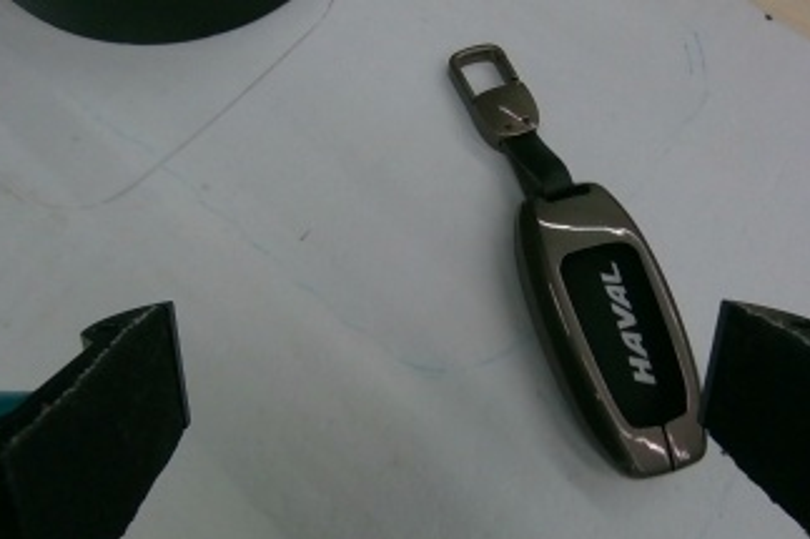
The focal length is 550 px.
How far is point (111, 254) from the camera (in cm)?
17.2
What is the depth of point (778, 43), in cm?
20.9
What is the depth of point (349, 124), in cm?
19.0
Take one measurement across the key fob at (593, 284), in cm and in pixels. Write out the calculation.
True size ≈ 14.5 cm
Opposite edges: (505, 55), (665, 472)
Size in the image = sqrt((665 - 505)^2 + (472 - 55)^2) = 447 px
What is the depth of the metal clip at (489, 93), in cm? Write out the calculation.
True size ≈ 2.0 cm
Opposite edges: (468, 105), (519, 78)
Size in the image = sqrt((519 - 468)^2 + (105 - 78)^2) = 58 px
Distance from the camera = focal length * true size / size in the image = 550 * 2.0 / 58 = 19.0 cm
